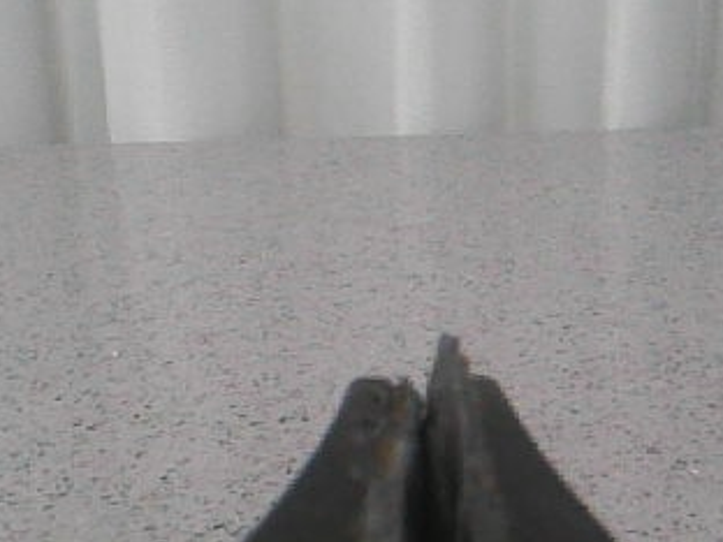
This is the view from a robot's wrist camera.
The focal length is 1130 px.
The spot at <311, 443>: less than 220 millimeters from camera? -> No
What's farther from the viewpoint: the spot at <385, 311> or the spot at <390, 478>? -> spot at <385, 311>
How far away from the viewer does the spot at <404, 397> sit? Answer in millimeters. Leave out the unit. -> 116
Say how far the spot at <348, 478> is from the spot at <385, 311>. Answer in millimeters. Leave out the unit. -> 343
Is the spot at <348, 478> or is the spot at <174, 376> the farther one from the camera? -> spot at <174, 376>
